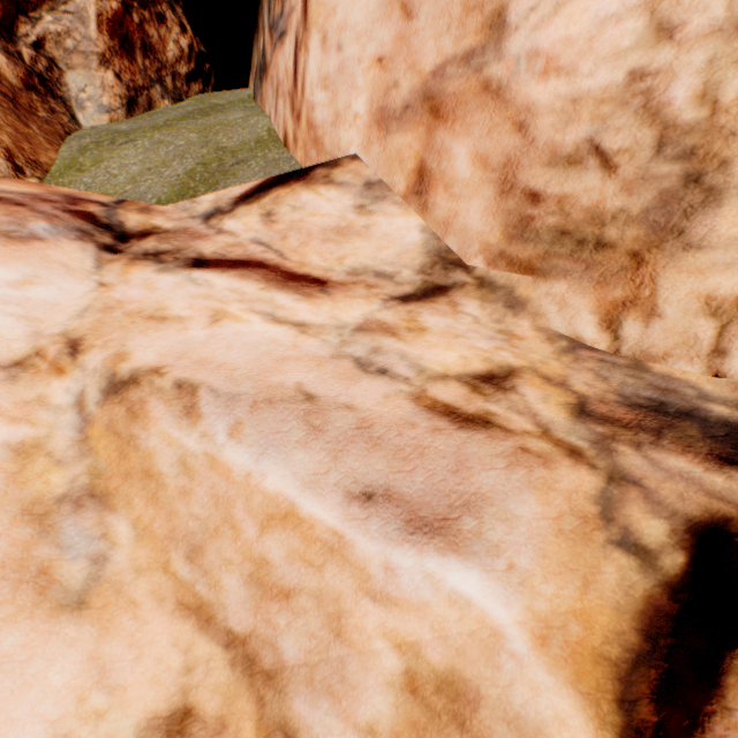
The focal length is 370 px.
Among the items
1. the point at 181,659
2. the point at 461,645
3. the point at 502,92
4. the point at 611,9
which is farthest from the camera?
the point at 502,92

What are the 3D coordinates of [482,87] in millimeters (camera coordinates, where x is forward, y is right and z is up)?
(3664, 1128, 2800)

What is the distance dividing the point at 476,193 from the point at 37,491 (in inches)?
182

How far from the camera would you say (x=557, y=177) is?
3.22 meters

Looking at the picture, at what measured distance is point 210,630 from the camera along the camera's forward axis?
250 centimetres

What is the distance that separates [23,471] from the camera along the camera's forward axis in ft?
8.96

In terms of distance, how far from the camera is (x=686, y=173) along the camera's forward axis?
8.59 feet

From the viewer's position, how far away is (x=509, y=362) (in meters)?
3.10

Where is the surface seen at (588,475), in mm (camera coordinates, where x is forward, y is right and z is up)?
(2180, 1298, -630)

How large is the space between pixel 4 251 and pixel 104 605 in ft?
11.5

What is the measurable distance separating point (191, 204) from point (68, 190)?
1693 mm

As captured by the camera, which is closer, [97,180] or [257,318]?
[257,318]

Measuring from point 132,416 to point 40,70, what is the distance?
10393 mm

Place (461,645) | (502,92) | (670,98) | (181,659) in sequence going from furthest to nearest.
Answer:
(502,92), (670,98), (181,659), (461,645)

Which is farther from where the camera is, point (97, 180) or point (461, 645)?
point (97, 180)

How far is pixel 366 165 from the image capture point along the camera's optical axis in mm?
5199

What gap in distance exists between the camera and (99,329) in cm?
338

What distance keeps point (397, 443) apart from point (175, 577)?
1.84 metres

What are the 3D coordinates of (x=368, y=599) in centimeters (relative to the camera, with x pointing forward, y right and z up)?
(232, 0, -145)

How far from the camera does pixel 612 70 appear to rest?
287 centimetres

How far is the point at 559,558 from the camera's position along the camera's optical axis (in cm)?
214

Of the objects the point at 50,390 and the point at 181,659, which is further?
the point at 50,390

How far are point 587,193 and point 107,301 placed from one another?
4.51 meters
